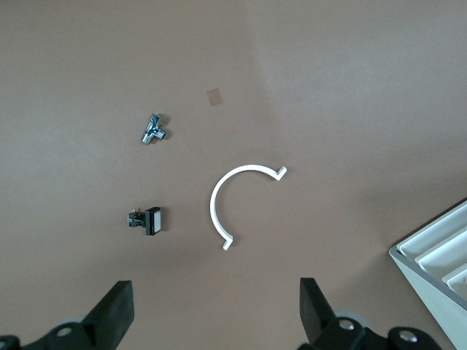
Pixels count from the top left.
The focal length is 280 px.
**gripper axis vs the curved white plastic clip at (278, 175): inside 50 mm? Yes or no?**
No.

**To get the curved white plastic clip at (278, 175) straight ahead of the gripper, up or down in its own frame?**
You'd move up.

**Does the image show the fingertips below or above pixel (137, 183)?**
The fingertips appear below pixel (137, 183) in the image.

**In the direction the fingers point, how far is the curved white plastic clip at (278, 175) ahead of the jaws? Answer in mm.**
378 mm ahead.

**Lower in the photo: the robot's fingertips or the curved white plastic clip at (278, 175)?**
The robot's fingertips are lower in the photo.

